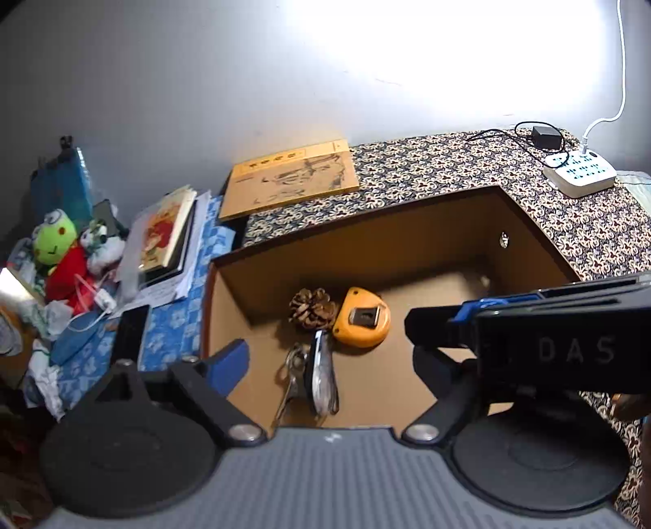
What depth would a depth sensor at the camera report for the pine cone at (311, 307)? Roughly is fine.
31 centimeters
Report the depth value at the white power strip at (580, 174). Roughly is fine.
38 centimeters
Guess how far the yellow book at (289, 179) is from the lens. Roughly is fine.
52 centimeters
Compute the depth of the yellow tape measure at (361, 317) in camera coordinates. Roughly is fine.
31 centimeters
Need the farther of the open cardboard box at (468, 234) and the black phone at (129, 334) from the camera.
the black phone
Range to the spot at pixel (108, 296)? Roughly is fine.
43 centimeters
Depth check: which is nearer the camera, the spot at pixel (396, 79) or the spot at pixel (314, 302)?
the spot at pixel (314, 302)
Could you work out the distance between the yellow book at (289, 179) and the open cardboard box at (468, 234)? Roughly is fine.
33 centimeters
